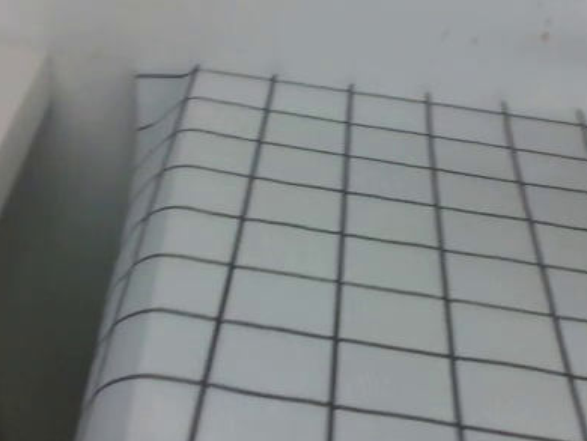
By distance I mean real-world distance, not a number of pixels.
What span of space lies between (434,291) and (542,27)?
233 millimetres

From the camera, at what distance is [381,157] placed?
0.506 m

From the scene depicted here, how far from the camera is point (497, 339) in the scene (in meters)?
0.384

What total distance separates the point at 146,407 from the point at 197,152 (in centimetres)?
18.6

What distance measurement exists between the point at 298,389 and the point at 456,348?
74 mm

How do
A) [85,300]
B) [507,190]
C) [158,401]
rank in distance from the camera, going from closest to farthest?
[158,401]
[507,190]
[85,300]

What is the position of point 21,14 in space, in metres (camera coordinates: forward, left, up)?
(0.561, 0.163, 0.123)

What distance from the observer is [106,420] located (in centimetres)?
33.2

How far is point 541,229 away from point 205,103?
0.204 metres

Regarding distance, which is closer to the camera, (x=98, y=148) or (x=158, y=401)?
(x=158, y=401)

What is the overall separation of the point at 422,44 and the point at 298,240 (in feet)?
0.649

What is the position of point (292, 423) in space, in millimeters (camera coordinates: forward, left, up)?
(331, 0, -75)

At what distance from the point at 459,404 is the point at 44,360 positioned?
437mm

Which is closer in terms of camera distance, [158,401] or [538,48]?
[158,401]

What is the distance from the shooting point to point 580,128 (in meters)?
0.566

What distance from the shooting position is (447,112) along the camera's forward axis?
0.563 metres

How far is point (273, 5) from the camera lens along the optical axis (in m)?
0.557

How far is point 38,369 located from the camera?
706 mm

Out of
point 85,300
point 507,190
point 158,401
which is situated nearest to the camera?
point 158,401

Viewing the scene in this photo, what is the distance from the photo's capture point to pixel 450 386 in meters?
0.357

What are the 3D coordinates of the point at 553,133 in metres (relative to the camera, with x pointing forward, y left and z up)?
(0.556, -0.157, 0.053)

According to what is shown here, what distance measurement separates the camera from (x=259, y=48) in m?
0.572
